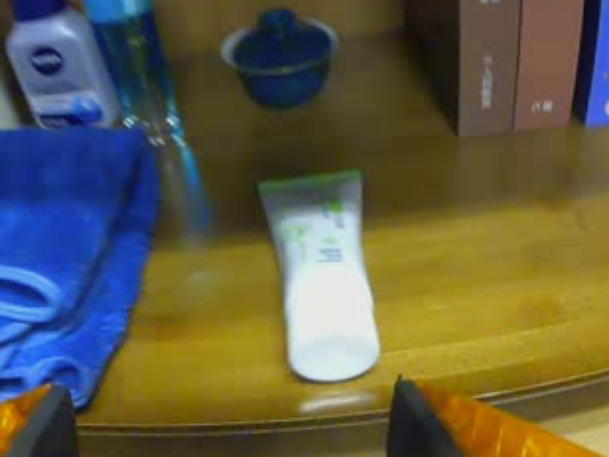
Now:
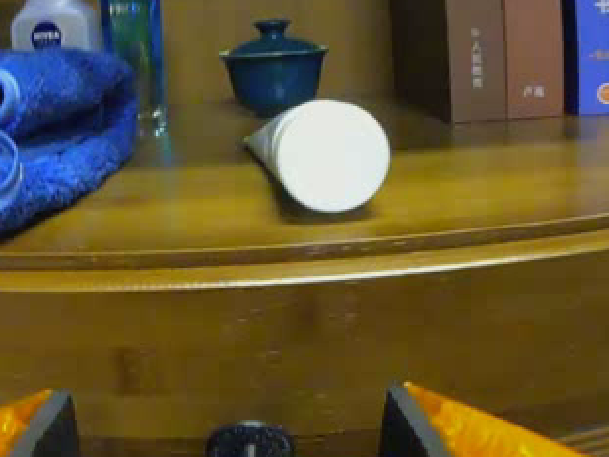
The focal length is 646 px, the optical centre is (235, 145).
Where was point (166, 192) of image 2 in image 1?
[197, 304]
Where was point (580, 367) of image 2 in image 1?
hidden
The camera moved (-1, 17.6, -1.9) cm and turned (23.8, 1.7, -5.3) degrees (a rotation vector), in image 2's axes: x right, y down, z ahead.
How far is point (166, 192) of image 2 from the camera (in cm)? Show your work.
Same point in image 1: (197, 304)
Lens distortion: too large to triangulate
Estimated depth: about 25.8 cm
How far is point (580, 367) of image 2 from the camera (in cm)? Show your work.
Same point in image 1: hidden, so can't triangulate
Estimated depth: about 18.0 cm
